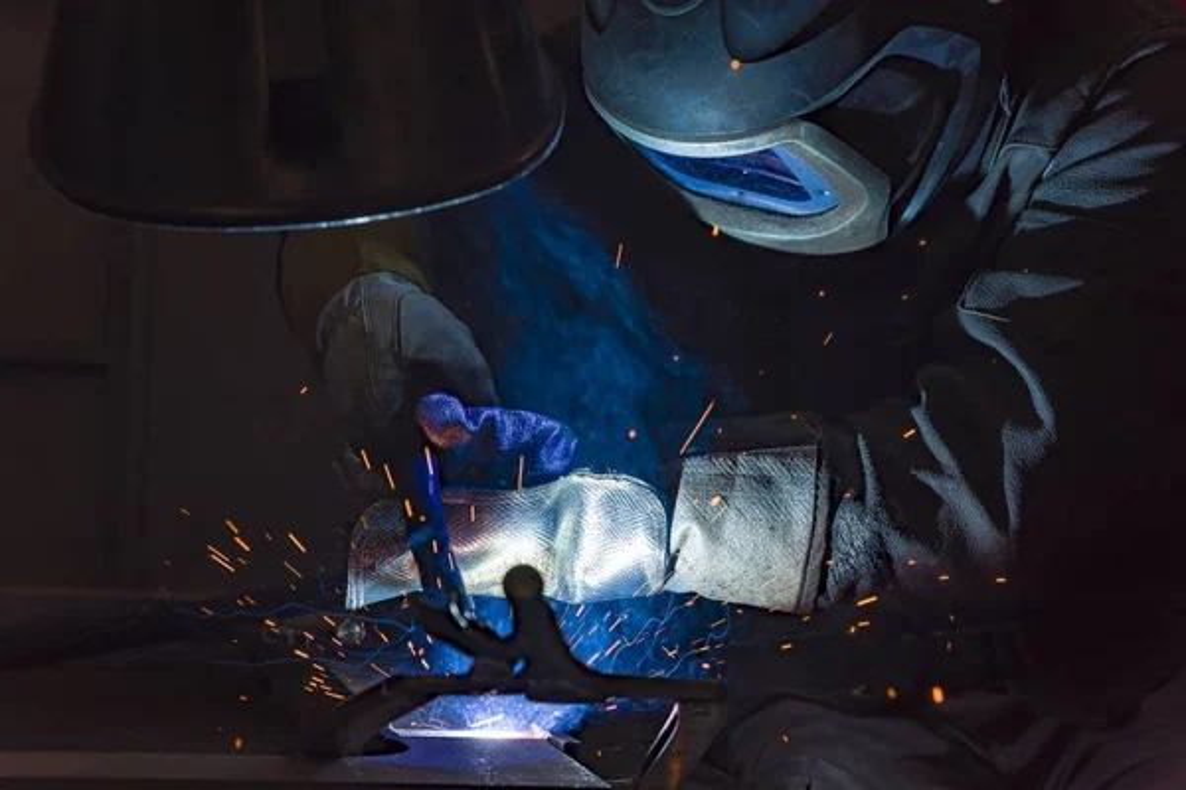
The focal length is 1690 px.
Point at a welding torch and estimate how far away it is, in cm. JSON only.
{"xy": [429, 526], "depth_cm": 115.5}
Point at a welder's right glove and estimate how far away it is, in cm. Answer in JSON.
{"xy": [599, 520], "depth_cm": 117.8}
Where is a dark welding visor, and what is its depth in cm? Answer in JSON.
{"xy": [775, 184], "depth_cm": 115.8}
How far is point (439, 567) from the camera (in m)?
1.143
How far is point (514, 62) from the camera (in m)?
0.741
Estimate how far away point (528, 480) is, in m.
1.227
